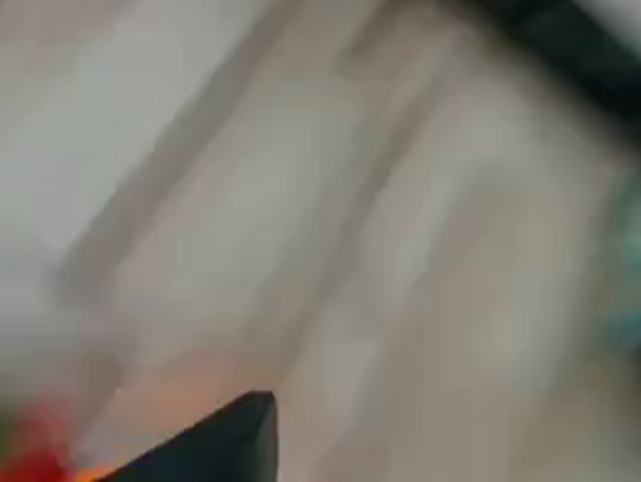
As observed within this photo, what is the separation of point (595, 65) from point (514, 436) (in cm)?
22.6

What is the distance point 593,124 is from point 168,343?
283 mm

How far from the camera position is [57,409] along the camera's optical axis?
284 mm

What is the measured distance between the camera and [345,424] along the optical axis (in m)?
0.325

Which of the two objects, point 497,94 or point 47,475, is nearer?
point 47,475

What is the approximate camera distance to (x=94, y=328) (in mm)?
300

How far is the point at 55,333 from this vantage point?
294mm

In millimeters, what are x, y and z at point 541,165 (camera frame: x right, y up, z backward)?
(121, 41, -426)

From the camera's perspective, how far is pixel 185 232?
0.329 m

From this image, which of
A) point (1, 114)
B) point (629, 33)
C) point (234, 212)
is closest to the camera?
point (1, 114)

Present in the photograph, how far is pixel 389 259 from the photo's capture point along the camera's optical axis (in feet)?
1.193

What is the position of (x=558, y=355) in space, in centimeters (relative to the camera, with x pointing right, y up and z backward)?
(11.8, -5.7, -38.3)

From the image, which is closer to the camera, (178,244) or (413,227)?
(178,244)

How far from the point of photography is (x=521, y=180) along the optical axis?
41.6 cm

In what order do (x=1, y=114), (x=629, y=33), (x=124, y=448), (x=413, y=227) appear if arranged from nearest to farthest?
(x=124, y=448) → (x=1, y=114) → (x=413, y=227) → (x=629, y=33)

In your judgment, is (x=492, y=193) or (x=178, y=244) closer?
(x=178, y=244)

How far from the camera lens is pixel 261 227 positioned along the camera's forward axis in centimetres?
34.4

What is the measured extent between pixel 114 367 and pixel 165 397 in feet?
0.071

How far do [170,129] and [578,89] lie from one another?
244mm

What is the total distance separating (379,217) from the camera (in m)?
0.370

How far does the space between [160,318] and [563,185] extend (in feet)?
0.767

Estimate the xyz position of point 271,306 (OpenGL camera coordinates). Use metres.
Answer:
(-0.019, -0.027, -0.332)

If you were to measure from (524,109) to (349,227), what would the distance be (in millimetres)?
141
